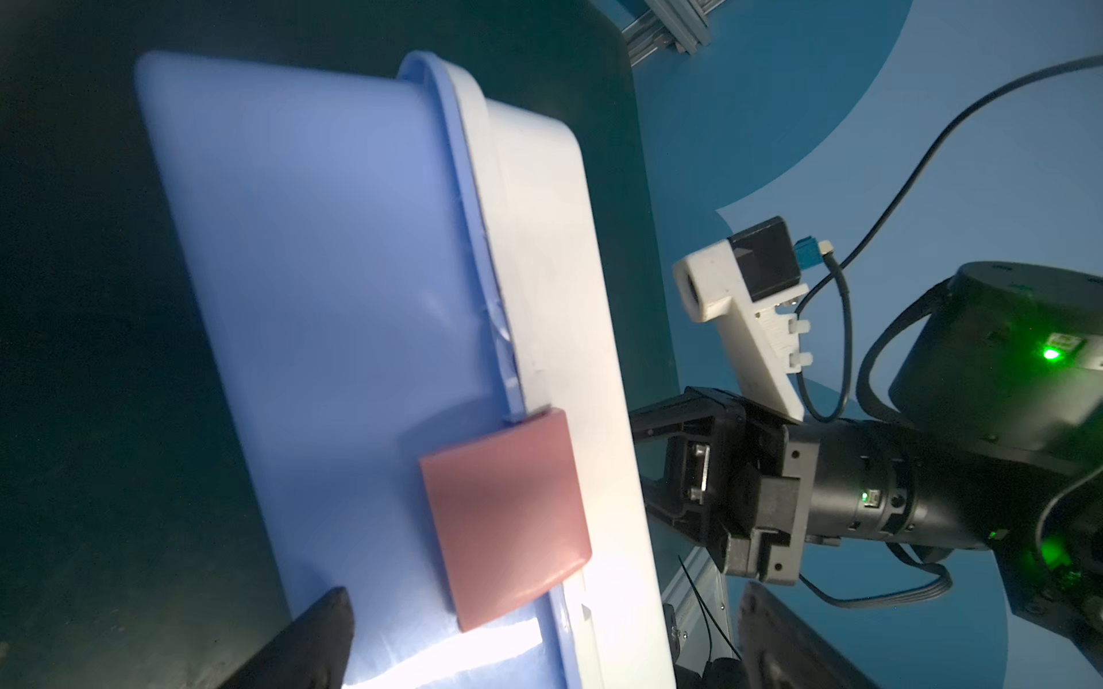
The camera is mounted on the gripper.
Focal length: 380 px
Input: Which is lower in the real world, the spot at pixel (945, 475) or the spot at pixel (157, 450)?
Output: the spot at pixel (157, 450)
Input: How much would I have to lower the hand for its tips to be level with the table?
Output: 17.4 centimeters
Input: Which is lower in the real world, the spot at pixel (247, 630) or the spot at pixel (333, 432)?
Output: the spot at pixel (247, 630)
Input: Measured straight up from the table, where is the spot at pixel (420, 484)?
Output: 14.6 centimeters
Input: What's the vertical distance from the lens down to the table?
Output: 24.2 centimeters
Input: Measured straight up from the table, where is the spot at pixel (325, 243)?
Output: 13.9 centimeters
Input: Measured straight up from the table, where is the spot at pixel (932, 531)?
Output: 25.1 centimeters
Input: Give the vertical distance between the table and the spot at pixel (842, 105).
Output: 22.6 centimeters
